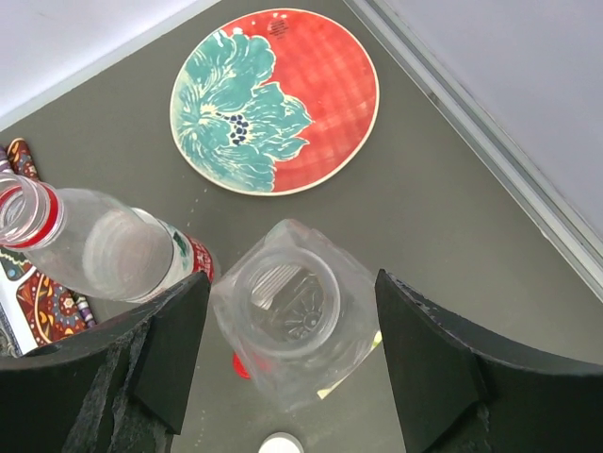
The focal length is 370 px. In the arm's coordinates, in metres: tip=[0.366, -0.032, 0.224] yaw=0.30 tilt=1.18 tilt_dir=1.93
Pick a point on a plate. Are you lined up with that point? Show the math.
Plate: at (273, 99)
Where the gripper would land if lowered straight down: (325, 316)
Error right in the picture ≈ -0.052 m
Error up in the picture ≈ 0.225 m
Picture right, in the arm's axes = (cos(yaw), sin(yaw)) = (cos(0.30), sin(0.30)) = (0.955, 0.296)
Picture up, in the arm's axes = (-sin(yaw), cos(yaw)) = (-0.296, 0.955)
Move = error right · picture right + error up · picture up = -0.052 · (0.955, 0.296) + 0.225 · (-0.296, 0.955) = (-0.116, 0.199) m
Target = tip + move = (0.366, -0.032) + (-0.116, 0.199) = (0.250, 0.167) m
Distance to move = √((-0.116)² + 0.199²) = 0.230 m
Lined up (within 0.02 m)? 0.230 ≥ 0.02, so no
